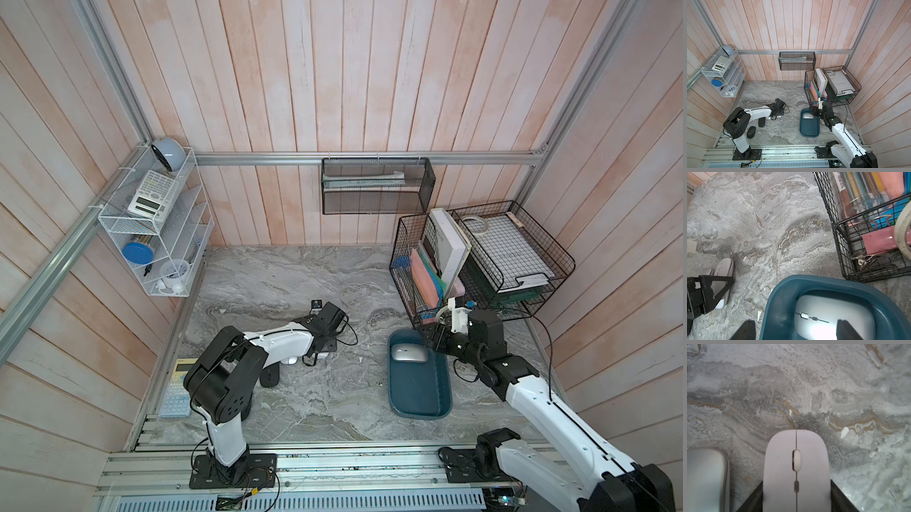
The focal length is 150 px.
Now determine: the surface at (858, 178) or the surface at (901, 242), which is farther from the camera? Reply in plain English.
In this photo, of the surface at (858, 178) and the surface at (901, 242), the more distant one is the surface at (858, 178).

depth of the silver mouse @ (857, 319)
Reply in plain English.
The photo places the silver mouse @ (857, 319) at a depth of 185 millimeters.

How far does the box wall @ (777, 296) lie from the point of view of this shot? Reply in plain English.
The box wall @ (777, 296) sits 210 millimeters from the camera.

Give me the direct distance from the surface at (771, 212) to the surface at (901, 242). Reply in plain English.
Measured in 3D, the distance from the surface at (771, 212) to the surface at (901, 242) is 275 millimeters.

